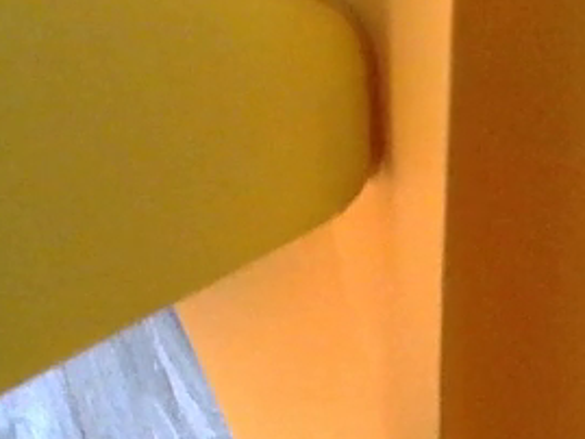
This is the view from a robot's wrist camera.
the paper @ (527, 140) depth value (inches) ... 3
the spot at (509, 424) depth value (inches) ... 3
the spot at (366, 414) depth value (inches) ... 4
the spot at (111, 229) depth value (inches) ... 2
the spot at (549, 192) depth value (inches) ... 3
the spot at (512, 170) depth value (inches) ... 3
